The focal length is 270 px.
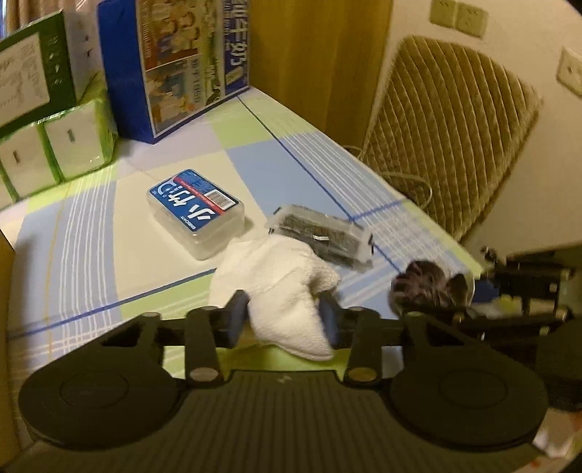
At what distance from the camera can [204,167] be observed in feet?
1.002

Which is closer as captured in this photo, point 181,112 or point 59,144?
point 59,144

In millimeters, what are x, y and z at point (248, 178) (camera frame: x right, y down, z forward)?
(-40, -58, 297)

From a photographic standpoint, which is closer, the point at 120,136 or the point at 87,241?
the point at 87,241

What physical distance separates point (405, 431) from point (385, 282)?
0.597 feet

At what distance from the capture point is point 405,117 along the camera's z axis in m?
0.652

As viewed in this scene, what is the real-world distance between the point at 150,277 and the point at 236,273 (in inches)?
3.41

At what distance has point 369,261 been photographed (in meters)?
0.226

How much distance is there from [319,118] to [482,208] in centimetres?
51.3

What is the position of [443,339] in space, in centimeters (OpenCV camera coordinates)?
(5.3, 3.6, 7.4)

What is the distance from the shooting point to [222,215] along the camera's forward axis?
0.685 ft

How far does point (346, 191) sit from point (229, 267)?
17.2 cm

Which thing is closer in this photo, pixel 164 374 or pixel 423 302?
pixel 164 374

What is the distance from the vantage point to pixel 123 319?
0.558ft

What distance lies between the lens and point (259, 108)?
1.457ft

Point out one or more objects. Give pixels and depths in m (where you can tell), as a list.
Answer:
- clear box (196, 212)
- white cloth (288, 290): 0.136 m
- dark packet (319, 237): 0.212 m

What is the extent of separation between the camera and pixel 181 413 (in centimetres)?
4.5

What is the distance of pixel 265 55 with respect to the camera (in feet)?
1.740
